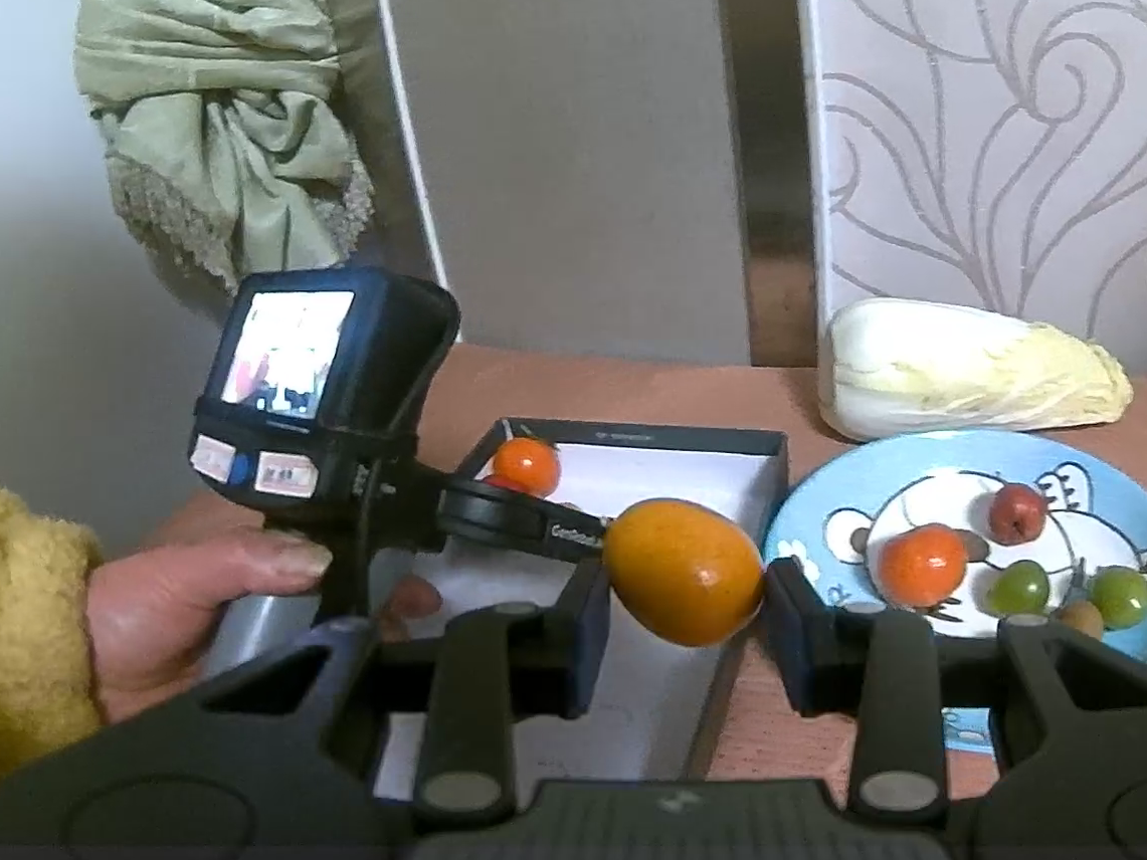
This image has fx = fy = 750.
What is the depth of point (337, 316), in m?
0.20
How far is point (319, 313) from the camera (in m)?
0.21
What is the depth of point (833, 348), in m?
0.41
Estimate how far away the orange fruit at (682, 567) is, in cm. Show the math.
Physical size: about 3.1 cm
Opposite edges: (625, 511), (741, 626)
Apparent size = sqrt((741 - 625)^2 + (626 - 511)^2) = 163 px
Depth = focal length * physical size / apparent size = 750 * 3.1 / 163 = 14.3 cm
